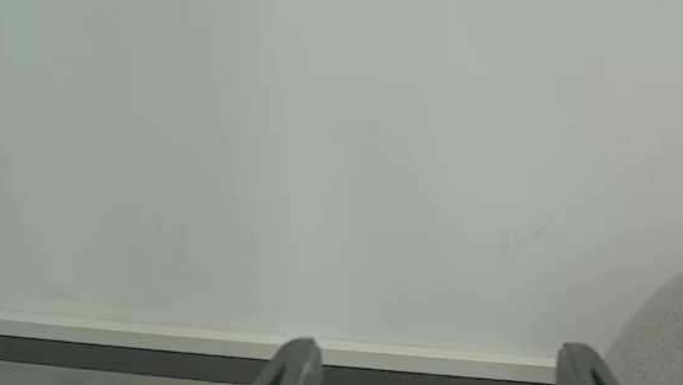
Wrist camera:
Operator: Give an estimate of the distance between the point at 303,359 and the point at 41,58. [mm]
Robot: 568
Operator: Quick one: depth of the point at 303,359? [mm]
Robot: 100
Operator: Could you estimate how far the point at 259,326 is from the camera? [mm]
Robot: 654
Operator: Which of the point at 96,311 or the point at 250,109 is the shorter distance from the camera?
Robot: point at 250,109
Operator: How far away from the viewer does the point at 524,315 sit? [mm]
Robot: 571
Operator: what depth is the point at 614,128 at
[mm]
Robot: 485
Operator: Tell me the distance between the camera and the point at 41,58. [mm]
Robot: 591
